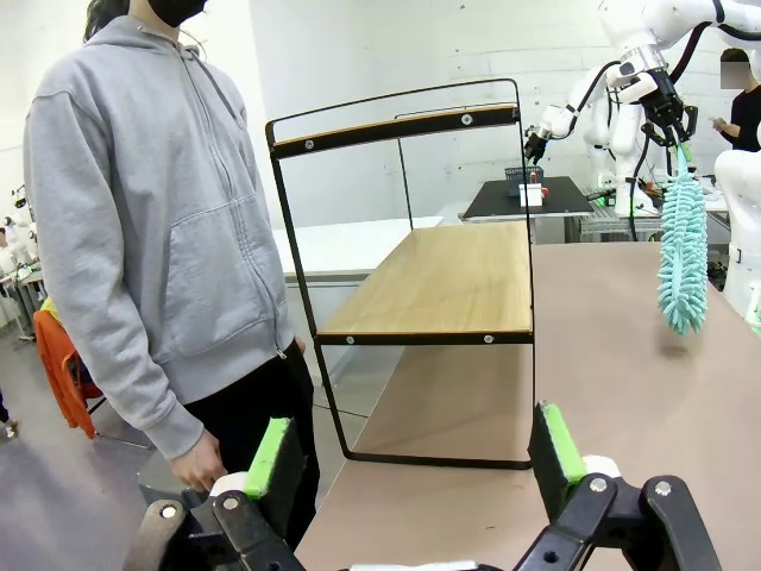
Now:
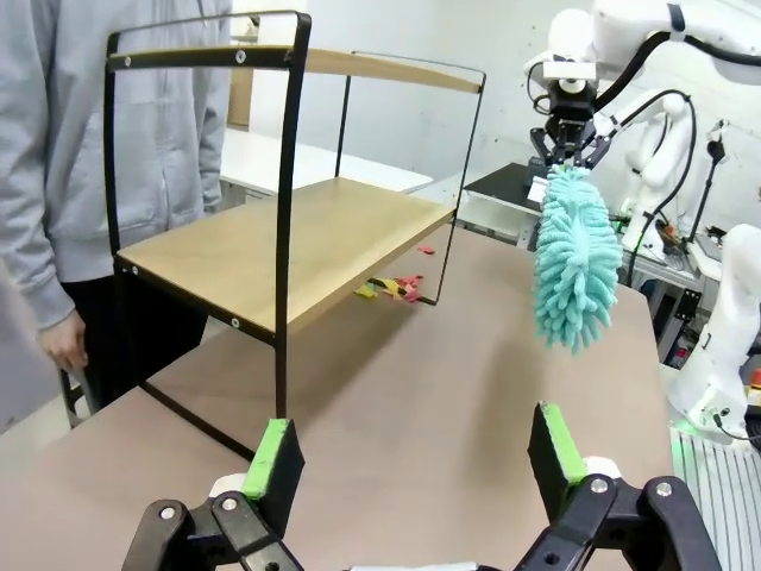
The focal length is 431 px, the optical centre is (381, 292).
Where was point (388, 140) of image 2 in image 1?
[366, 201]
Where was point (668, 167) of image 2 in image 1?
[632, 131]
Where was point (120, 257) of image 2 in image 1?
[324, 335]
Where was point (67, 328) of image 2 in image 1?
[204, 448]
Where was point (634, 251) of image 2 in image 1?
[630, 216]
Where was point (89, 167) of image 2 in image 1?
[186, 281]
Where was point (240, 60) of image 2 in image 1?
[466, 119]
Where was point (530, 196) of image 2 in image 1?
[523, 203]
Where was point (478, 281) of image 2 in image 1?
[547, 279]
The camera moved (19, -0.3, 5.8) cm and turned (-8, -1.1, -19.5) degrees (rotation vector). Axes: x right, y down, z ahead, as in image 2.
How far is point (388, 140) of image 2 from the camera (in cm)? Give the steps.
Match in image 1: (366, 201)
Lens distortion: small
With the camera's turn undone = (366, 201) rotated by (8, 1.1, 19.5) degrees = (417, 139)
Parallax in x = 417 - 388 = 29 px
Pixels from centre = 417 - 381 = 36 px
Depth = (focal length × move right - pixels from centre × move ahead) / parallax = (431 × 19 - 36 × 5.8) / 29 = (8189 - 208.8) / 29 = 7980.2 / 29 = 275.2 cm
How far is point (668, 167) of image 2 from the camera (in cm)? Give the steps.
Match in image 1: (632, 131)
Lens distortion: too large to triangulate
Estimated depth ≈ 143.9 cm
